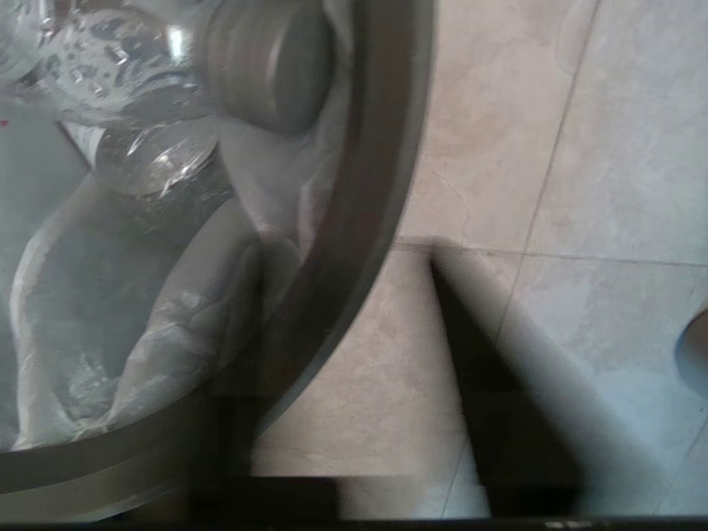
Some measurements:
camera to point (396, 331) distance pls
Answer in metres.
0.488m.
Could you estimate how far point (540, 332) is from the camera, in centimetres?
51.8cm.
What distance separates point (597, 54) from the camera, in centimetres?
40.4cm.
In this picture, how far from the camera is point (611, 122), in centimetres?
43.3cm.
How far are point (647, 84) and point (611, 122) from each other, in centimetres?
3.9cm.
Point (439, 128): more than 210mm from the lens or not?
Yes.
